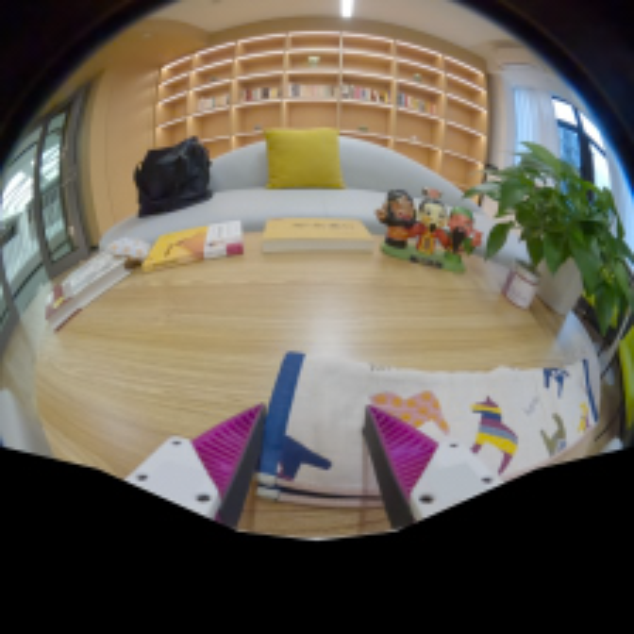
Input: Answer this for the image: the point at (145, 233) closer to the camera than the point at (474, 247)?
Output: no
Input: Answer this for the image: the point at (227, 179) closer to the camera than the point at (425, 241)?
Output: no
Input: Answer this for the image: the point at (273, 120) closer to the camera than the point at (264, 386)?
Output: no
